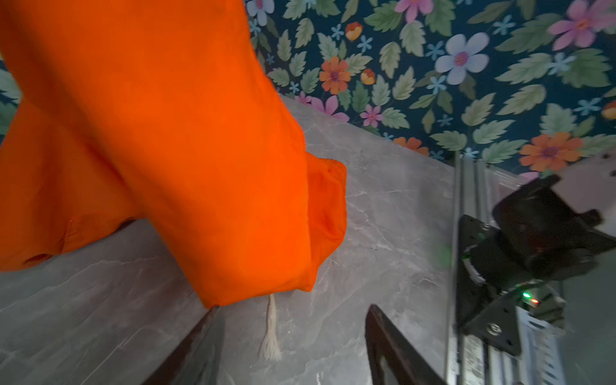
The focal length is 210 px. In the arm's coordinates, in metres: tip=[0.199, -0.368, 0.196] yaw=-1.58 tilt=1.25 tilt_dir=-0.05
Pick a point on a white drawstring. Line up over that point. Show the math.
White drawstring: at (271, 333)
Spot straight below the gripper: (273, 379)
Offset right in the picture ≈ -0.004 m
Offset up in the picture ≈ 0.039 m
Picture right, in the arm's axes = (cos(yaw), sin(yaw)) = (cos(-1.58), sin(-1.58)) = (-0.009, -1.000)
Picture up, in the arm's axes = (-sin(yaw), cos(yaw)) = (1.000, -0.009)
Move = offset right × picture right + offset up × picture up = -0.004 × (-0.009, -1.000) + 0.039 × (1.000, -0.009) = (0.039, 0.004) m
New position = tip + move = (0.199, -0.368) + (0.039, 0.004) = (0.238, -0.364) m
Length of the move = √(0.039² + 0.004²) = 0.039 m
Lined up before moving (within 0.02 m)? 0.039 ≥ 0.02, so no
